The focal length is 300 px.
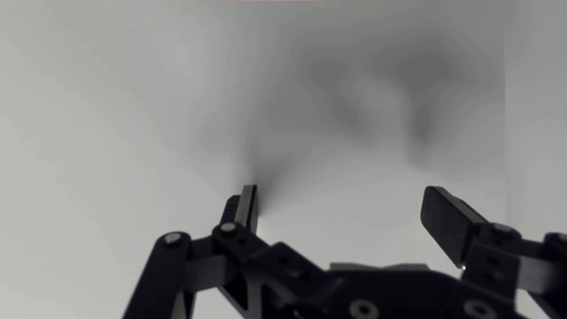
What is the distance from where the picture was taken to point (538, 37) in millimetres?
284

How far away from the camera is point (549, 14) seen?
285mm

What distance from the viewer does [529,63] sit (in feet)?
0.92

